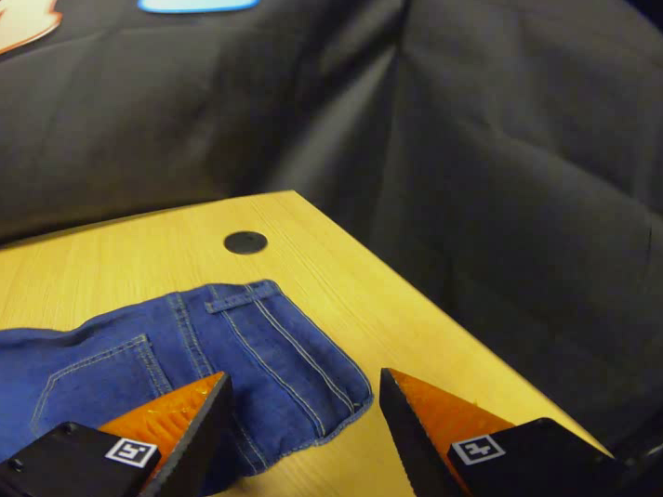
[request] Between point (x=245, y=203) and point (x=454, y=276), which is at greater depth? Format: JSON
[reply] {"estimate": "point (x=454, y=276)"}
[request] Which is nearer in depth, point (x=170, y=94) or point (x=400, y=150)? Format: JSON
[reply] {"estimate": "point (x=170, y=94)"}
[request] Range to point (x=126, y=335)? Give it in mm. Format: JSON
[reply] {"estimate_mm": 171}
[request] What's the range from the camera to point (x=140, y=425)? Give it in mm. Format: JSON
[reply] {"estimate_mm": 74}
[request] I want to know how far point (x=552, y=193) is from the camera. Give it in mm. Format: JSON
[reply] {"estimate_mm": 382}
[request] Based on this photo, what's the distance between point (x=170, y=94) and point (x=140, y=425)? Give it in mm. Format: JSON
[reply] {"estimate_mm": 403}
[request] What is the Euclidean distance between point (x=552, y=193) and point (x=245, y=203)? Give it in mm. Format: JSON
[reply] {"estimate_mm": 514}
